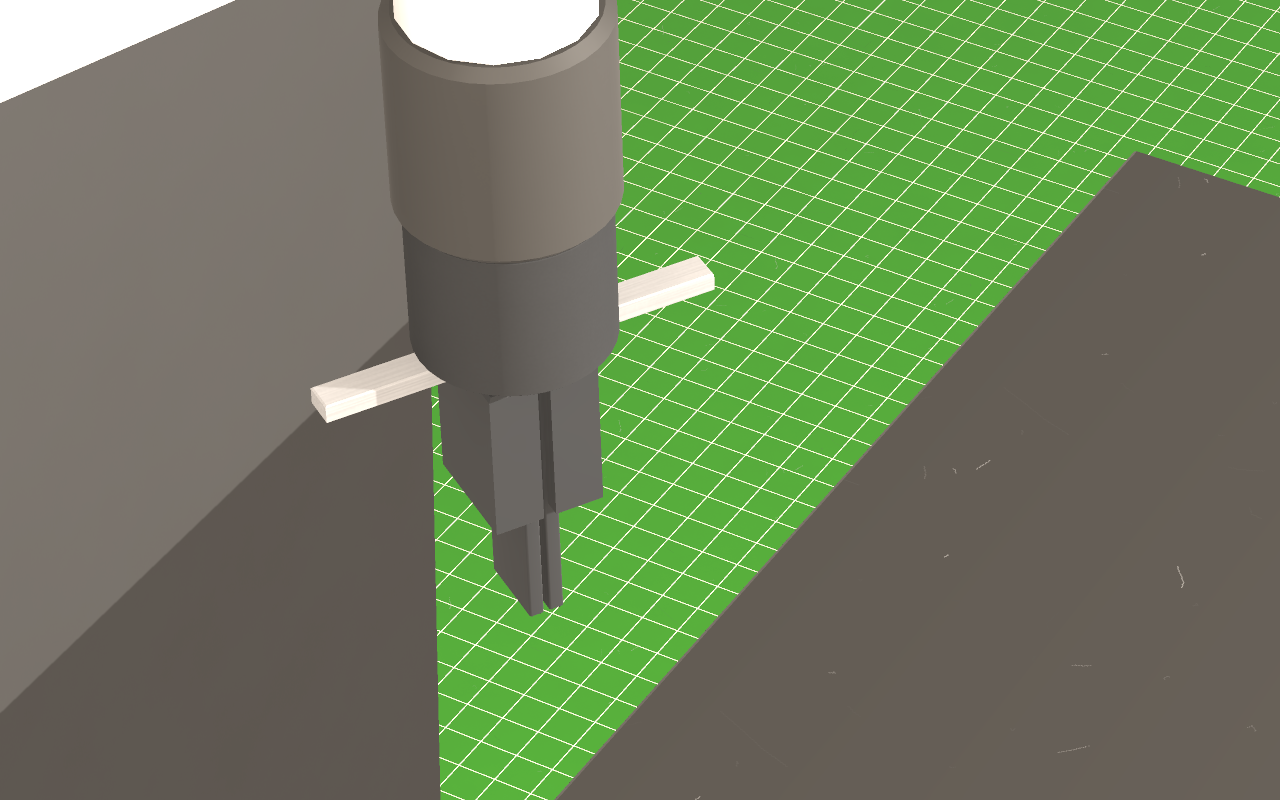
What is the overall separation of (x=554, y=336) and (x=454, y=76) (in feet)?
0.295

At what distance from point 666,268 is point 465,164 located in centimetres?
10.8

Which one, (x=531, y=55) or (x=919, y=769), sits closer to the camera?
(x=531, y=55)

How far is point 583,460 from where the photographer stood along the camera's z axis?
143.3 centimetres

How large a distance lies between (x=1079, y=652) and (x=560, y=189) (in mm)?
442

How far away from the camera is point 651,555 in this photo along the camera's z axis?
3.125m

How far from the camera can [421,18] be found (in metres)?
1.327

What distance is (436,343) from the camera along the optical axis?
1.393 metres

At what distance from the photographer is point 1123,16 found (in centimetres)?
359.1

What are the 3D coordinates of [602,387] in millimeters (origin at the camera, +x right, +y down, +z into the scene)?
(-23, -8, 3256)

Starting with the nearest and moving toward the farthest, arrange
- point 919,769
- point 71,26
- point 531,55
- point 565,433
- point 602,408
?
point 71,26
point 531,55
point 565,433
point 919,769
point 602,408

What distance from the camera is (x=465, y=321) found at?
4.532 feet

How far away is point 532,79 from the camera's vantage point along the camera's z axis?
1.327 m

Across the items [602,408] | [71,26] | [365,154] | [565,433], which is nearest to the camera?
[71,26]

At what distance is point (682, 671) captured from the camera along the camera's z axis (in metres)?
1.729

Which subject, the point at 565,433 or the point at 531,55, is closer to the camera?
the point at 531,55

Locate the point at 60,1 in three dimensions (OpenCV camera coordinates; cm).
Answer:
(-12.0, -8.2, 108.9)

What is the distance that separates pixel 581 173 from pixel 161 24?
22.9 cm

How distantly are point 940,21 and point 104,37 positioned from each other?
2498mm

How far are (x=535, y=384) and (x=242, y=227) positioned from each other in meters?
0.683

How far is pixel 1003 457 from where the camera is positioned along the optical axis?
182.1 centimetres

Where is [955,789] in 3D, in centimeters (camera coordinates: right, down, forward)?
(10.1, 12.4, 168.3)

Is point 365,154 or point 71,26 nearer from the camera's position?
point 71,26
